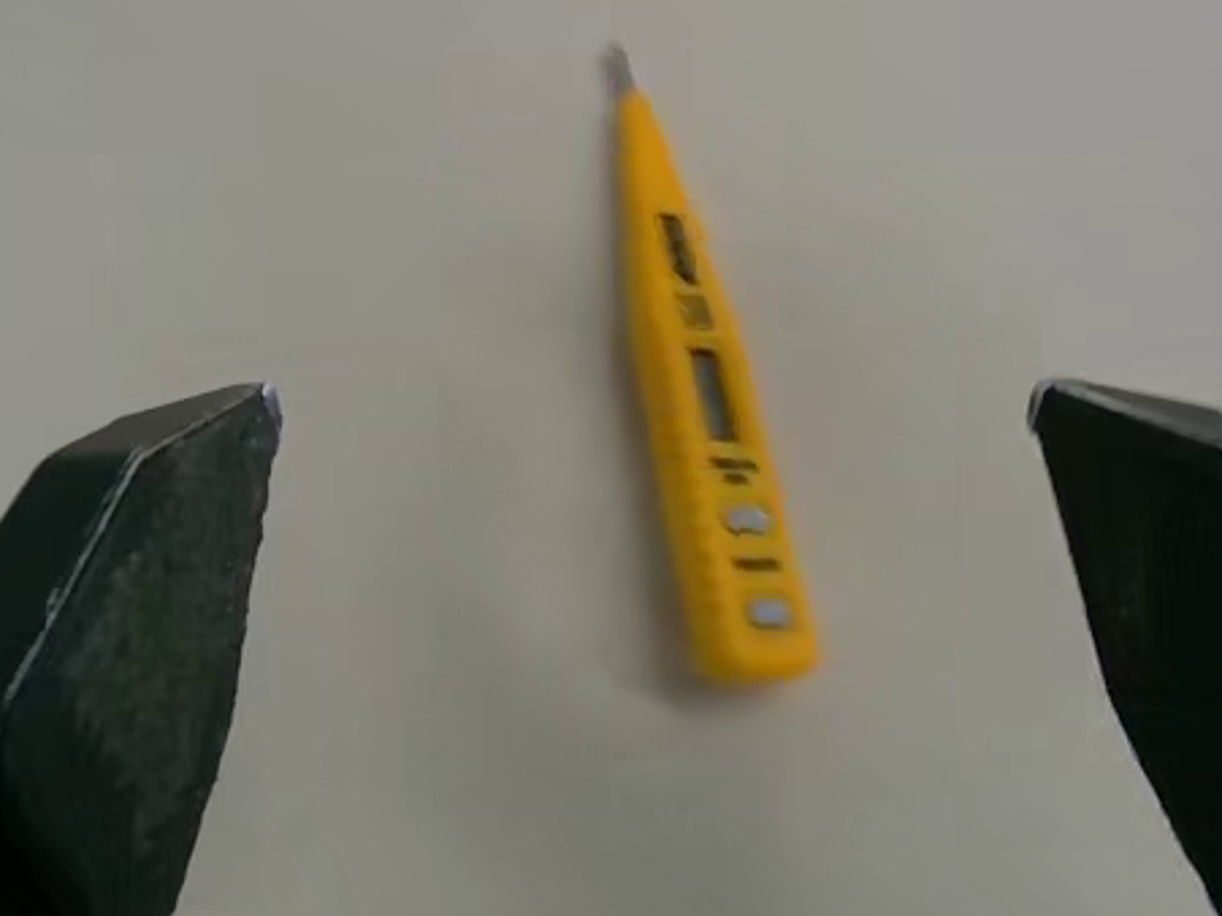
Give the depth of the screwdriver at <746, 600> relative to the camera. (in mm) 150 millimeters.
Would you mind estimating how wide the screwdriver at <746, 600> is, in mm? 18 millimeters.
